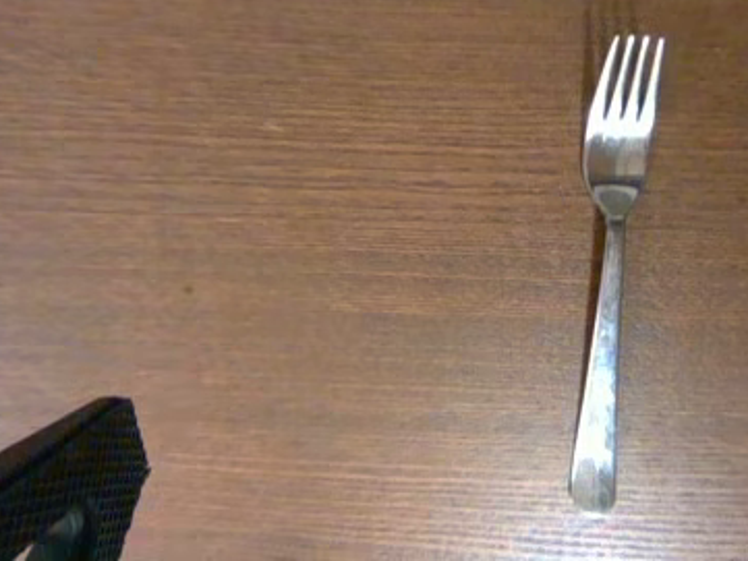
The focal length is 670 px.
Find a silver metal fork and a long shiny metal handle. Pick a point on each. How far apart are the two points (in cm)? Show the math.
Silver metal fork: pixel (620, 119), depth ≈ 26.0 cm
Long shiny metal handle: pixel (597, 429), depth ≈ 27.0 cm
Gap in the image plane ≈ 12.4 cm
Depth gap = 27.0 - 26.0 = 1.0 cm
Straight-line distance = √(gap in the image plane² + depth gap²) = √(12.4² + 1.0²) = 12.4 cm
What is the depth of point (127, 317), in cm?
26.8
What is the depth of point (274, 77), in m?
0.27
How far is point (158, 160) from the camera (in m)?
0.27
